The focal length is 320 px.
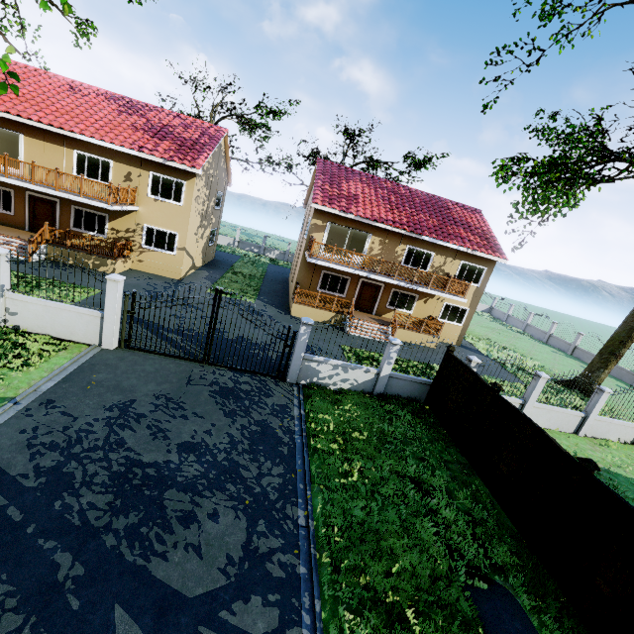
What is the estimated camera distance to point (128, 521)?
564 centimetres

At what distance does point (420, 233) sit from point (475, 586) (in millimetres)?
17707

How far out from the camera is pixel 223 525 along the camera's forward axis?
6039 millimetres

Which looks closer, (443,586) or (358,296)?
(443,586)

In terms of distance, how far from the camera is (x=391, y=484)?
802cm

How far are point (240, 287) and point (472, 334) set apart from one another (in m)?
20.3

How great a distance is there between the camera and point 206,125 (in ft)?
70.3

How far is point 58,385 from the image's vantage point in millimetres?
8398

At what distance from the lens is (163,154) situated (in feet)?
57.9

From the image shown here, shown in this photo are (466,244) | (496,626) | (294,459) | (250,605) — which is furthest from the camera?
(466,244)

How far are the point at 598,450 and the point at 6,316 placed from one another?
2239 cm

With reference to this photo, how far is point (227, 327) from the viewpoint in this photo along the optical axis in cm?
1514

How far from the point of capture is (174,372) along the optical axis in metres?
10.3

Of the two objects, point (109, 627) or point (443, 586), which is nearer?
point (109, 627)

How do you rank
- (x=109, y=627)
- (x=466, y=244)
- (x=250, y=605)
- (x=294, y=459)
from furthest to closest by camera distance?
(x=466, y=244) > (x=294, y=459) > (x=250, y=605) > (x=109, y=627)

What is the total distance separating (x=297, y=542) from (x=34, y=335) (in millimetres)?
10472

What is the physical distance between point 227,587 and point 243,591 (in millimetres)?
263

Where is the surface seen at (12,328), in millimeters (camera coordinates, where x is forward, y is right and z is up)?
(10281, -9880, -369)

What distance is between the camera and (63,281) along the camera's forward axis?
1502cm

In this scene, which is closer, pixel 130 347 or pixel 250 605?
pixel 250 605

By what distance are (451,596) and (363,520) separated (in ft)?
6.36

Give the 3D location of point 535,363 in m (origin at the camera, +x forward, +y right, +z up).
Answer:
(23.80, 16.40, -3.46)

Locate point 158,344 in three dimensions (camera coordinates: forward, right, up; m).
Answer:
(11.90, -5.93, -1.02)
